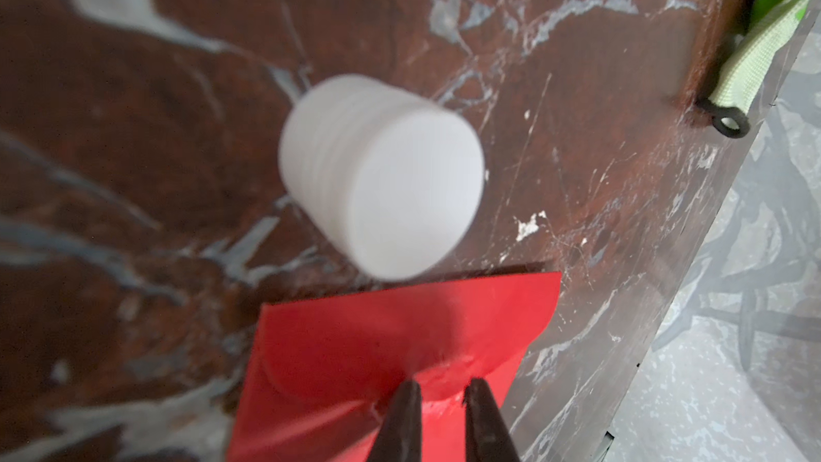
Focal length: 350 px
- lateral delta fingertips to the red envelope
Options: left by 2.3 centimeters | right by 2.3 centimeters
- left by 2.3 centimeters
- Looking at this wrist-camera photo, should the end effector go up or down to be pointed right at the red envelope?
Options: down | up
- up
